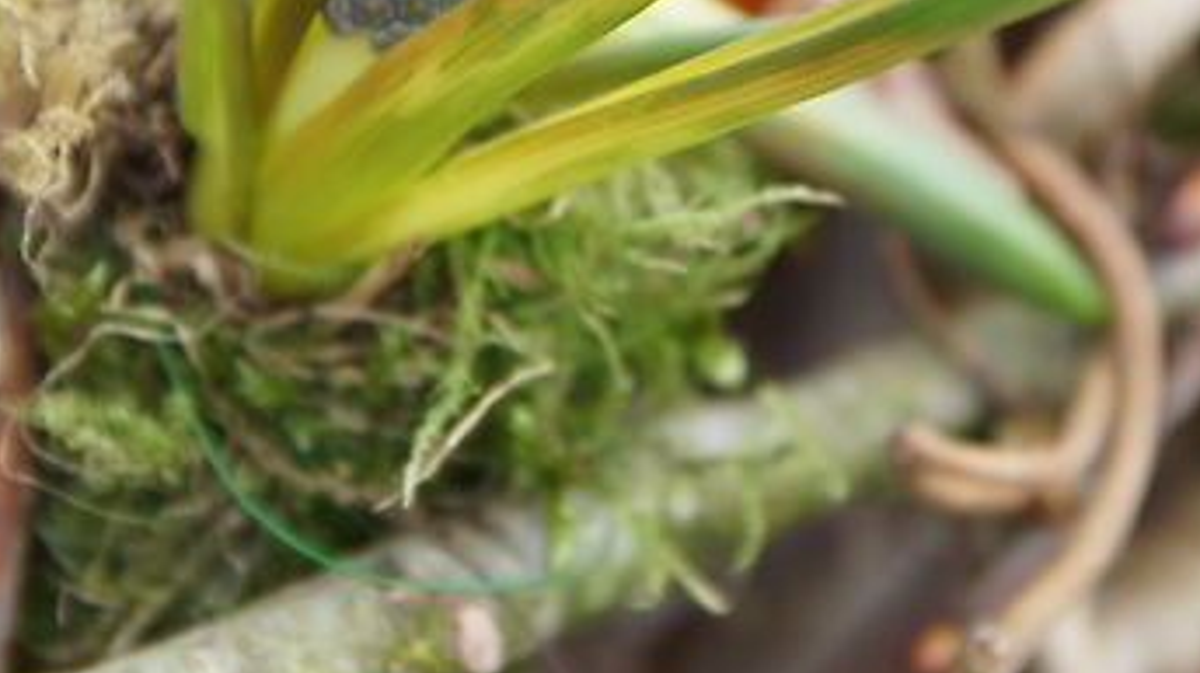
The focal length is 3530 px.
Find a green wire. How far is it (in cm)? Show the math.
Position in the image: (312, 545)
Endpoints: (151, 346), (552, 587)
Span in pixels = √((552 − 151)² + (587 − 346)²) = 468 px
Physical span ≈ 3.5 cm
Depth = focal length × physical span ÷ span in pixels = 3530 × 3.5 ÷ 468 = 26.4 cm
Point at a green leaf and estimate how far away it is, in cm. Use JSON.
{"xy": [870, 29], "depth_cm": 23.7}
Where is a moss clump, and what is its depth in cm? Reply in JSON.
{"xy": [204, 333], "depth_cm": 26.6}
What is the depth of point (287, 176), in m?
0.260
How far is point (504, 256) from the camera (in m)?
0.272
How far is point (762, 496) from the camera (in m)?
0.288
